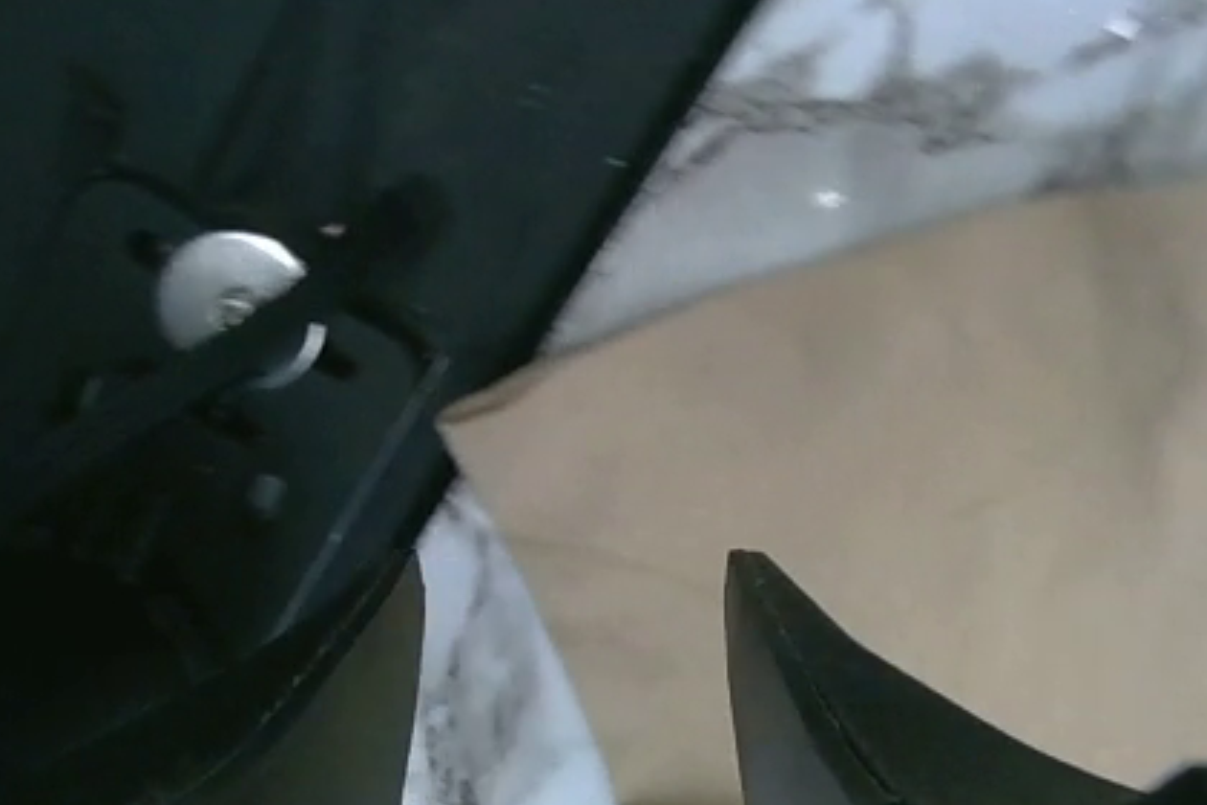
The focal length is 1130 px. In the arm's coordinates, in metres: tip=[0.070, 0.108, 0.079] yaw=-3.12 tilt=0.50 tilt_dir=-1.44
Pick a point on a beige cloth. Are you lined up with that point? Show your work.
Beige cloth: at (1110, 458)
Spot straight below the gripper: (604, 399)
Gap right in the image ≈ 0.096 m
Gap up in the image ≈ -0.011 m
Image right, in the arm's axes = (cos(yaw), sin(yaw)) = (cos(-3.12), sin(-3.12)) = (-1.000, -0.022)
Image up, in the arm's axes = (-sin(yaw), cos(yaw)) = (0.022, -1.000)
Move = gap right × image right + gap up × image up = 0.096 × (-1.000, -0.022) + (-0.011) × (0.022, -1.000) = (-0.096, 0.009) m
Goal = tip + move = (0.070, 0.108) + (-0.096, 0.009) = (-0.026, 0.117) m
Distance to move = √((-0.096)² + 0.009²) = 0.096 m
Lined up (within 0.02 m)? 0.096 ≥ 0.02, so no
